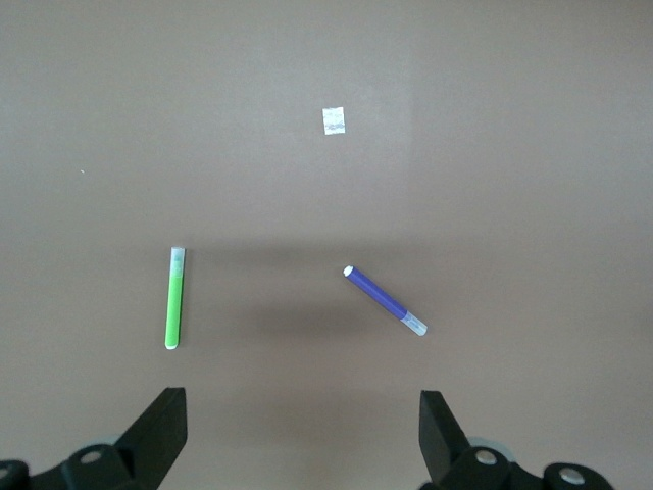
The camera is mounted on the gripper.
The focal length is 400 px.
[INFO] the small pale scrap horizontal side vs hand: Right.
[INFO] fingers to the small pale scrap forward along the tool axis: 316 mm.
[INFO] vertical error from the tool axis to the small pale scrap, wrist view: 187 mm up.
